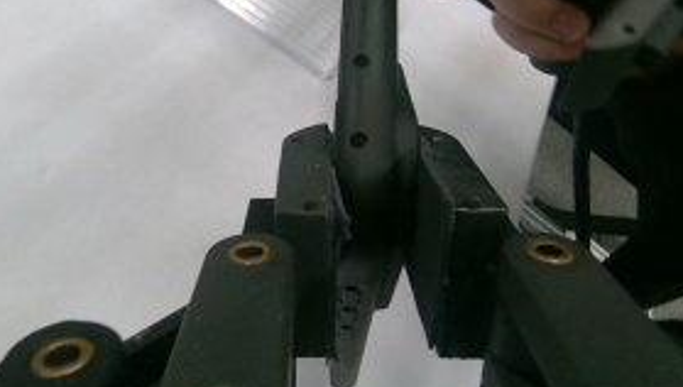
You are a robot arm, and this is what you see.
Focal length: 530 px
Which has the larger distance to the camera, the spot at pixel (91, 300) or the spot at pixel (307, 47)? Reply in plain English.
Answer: The spot at pixel (307, 47) is the farther one.
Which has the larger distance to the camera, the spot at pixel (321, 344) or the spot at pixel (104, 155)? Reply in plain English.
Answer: The spot at pixel (104, 155) is the farther one.
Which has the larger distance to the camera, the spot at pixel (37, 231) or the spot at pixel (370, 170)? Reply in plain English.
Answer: The spot at pixel (37, 231) is the farther one.
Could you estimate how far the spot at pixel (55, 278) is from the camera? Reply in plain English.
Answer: Depth: 223 millimetres.
